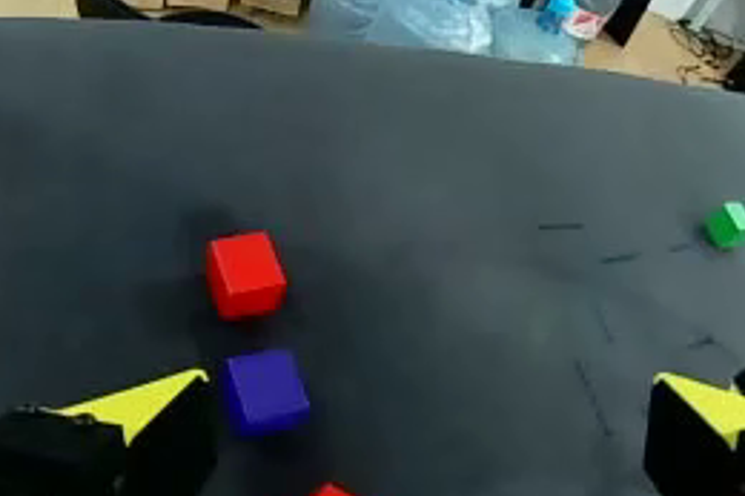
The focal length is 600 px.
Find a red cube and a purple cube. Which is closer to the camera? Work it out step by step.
Red cube: pixel (244, 276), depth: about 27.2 cm
Purple cube: pixel (265, 394), depth: about 23.7 cm
Comparison: 23.7 < 27.2
Answer: purple cube
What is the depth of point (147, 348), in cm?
25.4
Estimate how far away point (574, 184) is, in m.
0.47
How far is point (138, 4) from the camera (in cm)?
145.3
